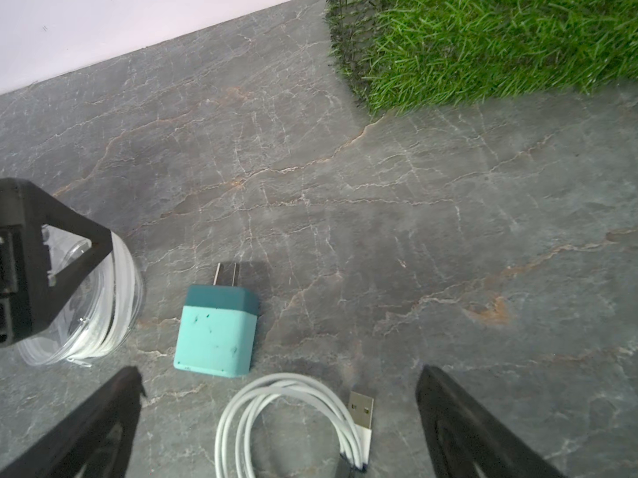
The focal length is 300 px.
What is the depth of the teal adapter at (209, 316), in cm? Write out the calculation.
Real span: about 4.5 cm
Endpoints: (182, 312), (256, 324)
Span in pixels = sqrt((256 - 182)^2 + (324 - 312)^2) = 75 px
Depth = focal length * real span / span in pixels = 300 * 4.5 / 75 = 18.0 cm
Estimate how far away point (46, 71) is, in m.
0.429
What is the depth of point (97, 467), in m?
0.079
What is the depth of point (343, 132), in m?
0.228
